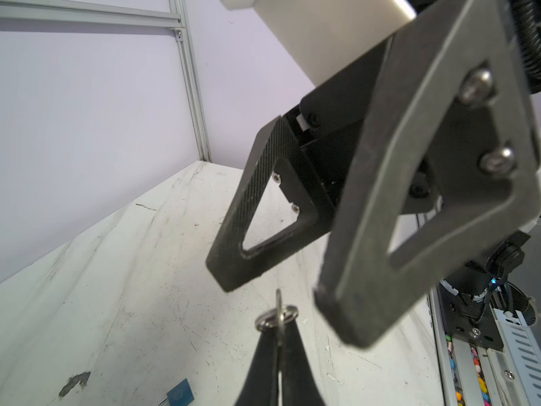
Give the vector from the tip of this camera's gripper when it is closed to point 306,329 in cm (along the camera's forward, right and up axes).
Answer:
(25.0, 5.2, -12.8)

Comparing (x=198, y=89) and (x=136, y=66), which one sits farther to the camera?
(x=198, y=89)

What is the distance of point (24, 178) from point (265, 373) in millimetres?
603

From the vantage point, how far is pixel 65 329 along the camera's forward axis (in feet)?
1.186

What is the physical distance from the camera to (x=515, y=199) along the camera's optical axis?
62mm

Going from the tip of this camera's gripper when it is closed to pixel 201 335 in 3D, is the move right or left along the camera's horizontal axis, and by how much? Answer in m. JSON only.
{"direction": "left", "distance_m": 0.104}

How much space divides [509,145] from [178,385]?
369 mm

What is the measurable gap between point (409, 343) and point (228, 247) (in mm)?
360

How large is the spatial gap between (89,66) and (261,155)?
0.606 m

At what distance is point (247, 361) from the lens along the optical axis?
12.38 inches

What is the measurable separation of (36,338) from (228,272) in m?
0.445

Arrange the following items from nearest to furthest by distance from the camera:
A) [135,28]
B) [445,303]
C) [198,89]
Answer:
[445,303] → [135,28] → [198,89]

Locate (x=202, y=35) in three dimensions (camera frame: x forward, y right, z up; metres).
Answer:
(0.668, -0.196, 0.457)

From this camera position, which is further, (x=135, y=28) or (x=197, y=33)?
(x=197, y=33)

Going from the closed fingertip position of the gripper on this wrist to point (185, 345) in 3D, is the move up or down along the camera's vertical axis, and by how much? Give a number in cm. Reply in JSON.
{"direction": "down", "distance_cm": 14.0}

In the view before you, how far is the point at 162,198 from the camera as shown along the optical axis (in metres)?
0.641

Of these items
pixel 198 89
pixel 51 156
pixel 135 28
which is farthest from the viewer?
pixel 198 89

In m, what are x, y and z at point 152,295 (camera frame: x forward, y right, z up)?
(0.402, -0.200, -0.147)

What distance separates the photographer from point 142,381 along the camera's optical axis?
0.302 m

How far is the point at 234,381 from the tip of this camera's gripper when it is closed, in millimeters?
264

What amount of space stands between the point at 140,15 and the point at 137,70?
0.114m

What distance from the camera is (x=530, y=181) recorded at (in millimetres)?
63

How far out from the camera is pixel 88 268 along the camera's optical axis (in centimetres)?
45.4

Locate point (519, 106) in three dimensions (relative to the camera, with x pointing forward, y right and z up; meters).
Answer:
(0.059, 0.069, 0.025)

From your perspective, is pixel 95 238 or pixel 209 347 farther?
pixel 95 238

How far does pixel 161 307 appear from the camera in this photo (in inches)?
15.09

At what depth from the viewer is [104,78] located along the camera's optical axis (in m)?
0.534
